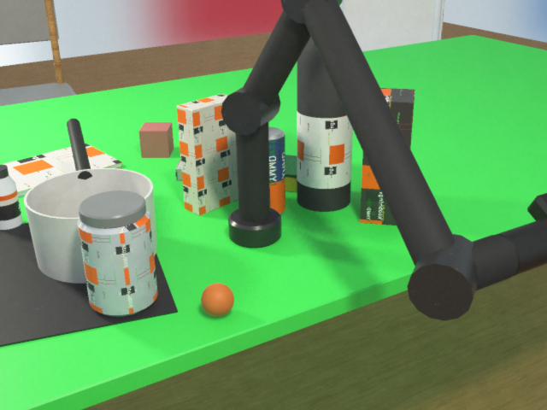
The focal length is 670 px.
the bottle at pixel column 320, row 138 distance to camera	101.8 cm
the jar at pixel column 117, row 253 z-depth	76.5 cm
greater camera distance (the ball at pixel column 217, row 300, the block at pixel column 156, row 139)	the block
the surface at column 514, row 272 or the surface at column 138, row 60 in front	the surface at column 514, row 272
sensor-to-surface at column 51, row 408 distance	68.3 cm
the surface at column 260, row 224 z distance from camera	95.4 cm
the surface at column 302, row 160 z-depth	105.1 cm
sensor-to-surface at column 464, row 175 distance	119.7 cm
